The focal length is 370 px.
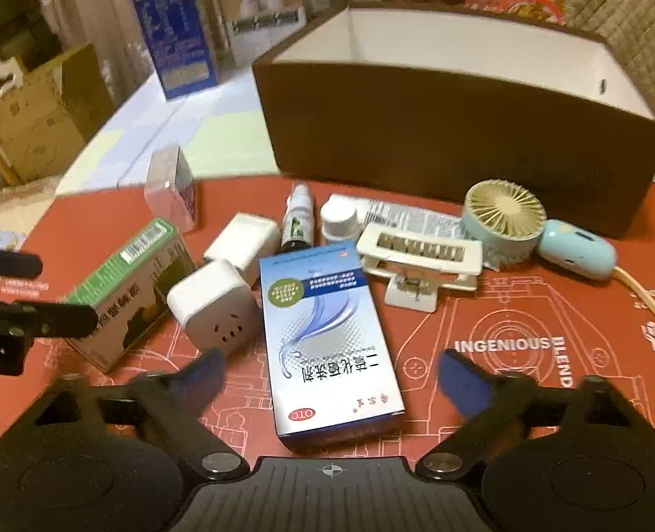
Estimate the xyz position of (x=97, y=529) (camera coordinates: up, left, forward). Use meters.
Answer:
(-0.037, 0.032, 0.036)

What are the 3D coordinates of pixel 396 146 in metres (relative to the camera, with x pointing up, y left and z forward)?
(0.096, -0.056, 0.292)

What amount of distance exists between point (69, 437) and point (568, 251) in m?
0.289

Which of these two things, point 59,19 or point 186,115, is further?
point 59,19

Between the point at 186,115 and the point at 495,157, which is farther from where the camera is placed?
the point at 186,115

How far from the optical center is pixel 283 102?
0.297 m

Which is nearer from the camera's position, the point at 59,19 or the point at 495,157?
the point at 495,157

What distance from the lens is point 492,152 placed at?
25.9 cm

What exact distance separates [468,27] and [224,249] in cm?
39.2

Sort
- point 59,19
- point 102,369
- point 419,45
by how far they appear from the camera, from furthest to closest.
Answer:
1. point 59,19
2. point 419,45
3. point 102,369

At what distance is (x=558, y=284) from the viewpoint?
0.246 m

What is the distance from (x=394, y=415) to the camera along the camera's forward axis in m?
0.171

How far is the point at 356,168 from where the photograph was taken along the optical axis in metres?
0.327

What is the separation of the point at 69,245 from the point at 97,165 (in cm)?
15.6

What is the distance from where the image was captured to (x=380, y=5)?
39.9 cm

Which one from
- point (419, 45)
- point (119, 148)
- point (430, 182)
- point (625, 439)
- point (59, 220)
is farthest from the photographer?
point (119, 148)

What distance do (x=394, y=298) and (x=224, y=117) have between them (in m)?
0.358

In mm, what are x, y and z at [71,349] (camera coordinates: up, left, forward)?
(-70, 215, 259)

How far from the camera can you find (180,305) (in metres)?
0.207

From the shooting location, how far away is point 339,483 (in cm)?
5.4

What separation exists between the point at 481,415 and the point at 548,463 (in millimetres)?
22

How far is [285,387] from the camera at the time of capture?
0.607ft

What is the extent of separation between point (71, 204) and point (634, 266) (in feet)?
2.033
